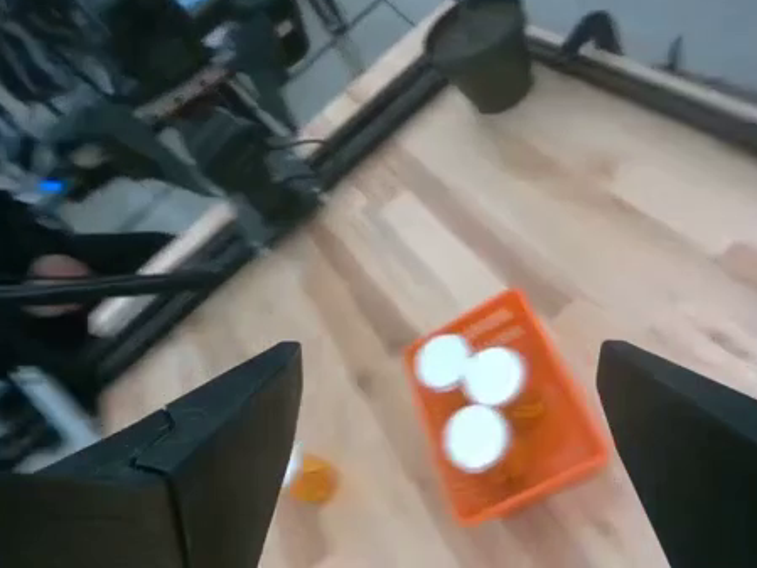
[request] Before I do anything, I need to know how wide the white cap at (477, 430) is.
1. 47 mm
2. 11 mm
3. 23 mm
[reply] 1
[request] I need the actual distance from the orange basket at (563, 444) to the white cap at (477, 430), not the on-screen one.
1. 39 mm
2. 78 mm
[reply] 2
